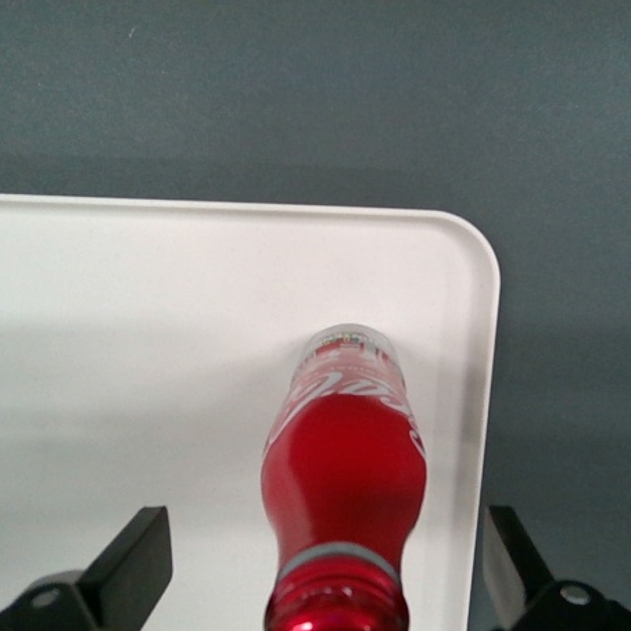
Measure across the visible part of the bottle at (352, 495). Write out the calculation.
Physical size ~ 4.5 cm
Opposite edges: (262, 494), (421, 496)
Size in pixels = sqrt((421 - 262)**2 + (496 - 494)**2) = 159 px
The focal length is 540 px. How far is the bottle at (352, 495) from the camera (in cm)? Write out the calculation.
Depth = focal length * physical size / size in pixels = 540 * 4.5 / 159 = 15.3 cm
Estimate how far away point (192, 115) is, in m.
0.253
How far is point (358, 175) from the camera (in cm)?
26.0
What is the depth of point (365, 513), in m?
0.131
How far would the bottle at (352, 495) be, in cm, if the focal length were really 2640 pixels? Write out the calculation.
Depth = focal length * physical size / size in pixels = 2640 * 4.5 / 159 = 74.7 cm
